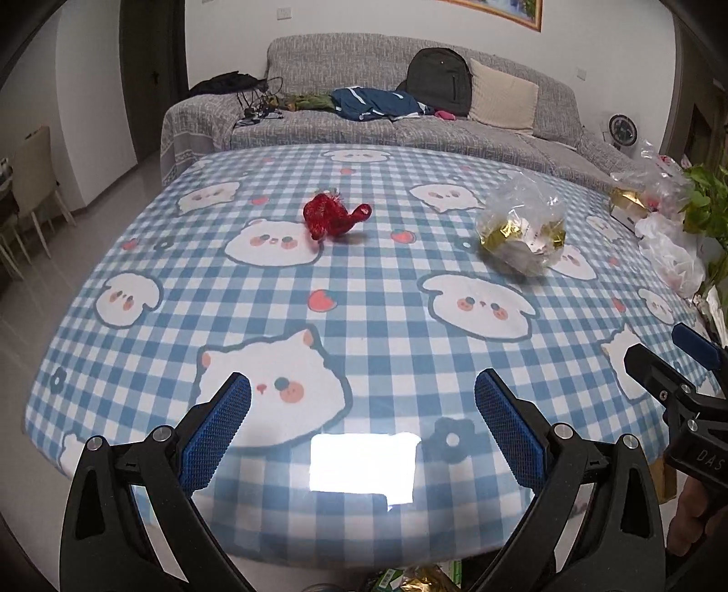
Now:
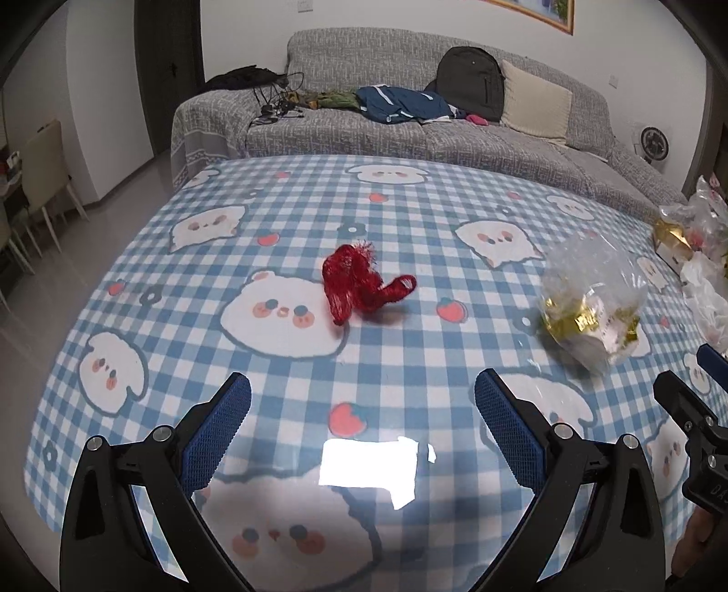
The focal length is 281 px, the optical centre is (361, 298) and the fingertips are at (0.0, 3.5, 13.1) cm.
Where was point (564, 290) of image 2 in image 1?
[493, 215]
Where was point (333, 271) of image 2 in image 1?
[311, 210]
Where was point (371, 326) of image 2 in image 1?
[340, 245]
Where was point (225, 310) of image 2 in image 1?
[228, 244]
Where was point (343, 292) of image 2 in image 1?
[319, 223]
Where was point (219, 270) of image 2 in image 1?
[221, 222]
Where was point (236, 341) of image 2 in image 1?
[237, 261]
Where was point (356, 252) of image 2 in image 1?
[329, 198]
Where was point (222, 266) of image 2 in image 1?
[224, 219]
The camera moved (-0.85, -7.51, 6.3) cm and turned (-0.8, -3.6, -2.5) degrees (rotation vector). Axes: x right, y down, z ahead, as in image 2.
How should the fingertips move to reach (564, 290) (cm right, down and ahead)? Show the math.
Match in image 1: (493, 215)
Lens distortion: too large to triangulate
Depth by eye ≈ 17.9 cm
Right of the camera ≈ 16.1 cm
Down from the camera ≈ -0.7 cm
Offset = (right, down, depth) − fingertips = (16.1, -0.7, 17.9) − (0.0, 3.5, 13.1) = (16.1, -4.2, 4.8) cm
Between the fingers? no
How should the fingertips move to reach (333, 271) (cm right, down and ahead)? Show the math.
Match in image 1: (311, 210)
Lens distortion: too large to triangulate
Depth by eye ≈ 20.9 cm
Right of the camera = (x − centre x) × depth / focal length = (333 − 361) × 20.9 / 281 = -2.1 cm
Down from the camera = (y − centre y) × depth / focal length = (271 − 298) × 20.9 / 281 = -2.0 cm
Offset = (right, down, depth) − fingertips = (-2.1, -2.0, 20.9) − (0.0, 3.5, 13.1) = (-2.1, -5.5, 7.8) cm
Between the fingers? no
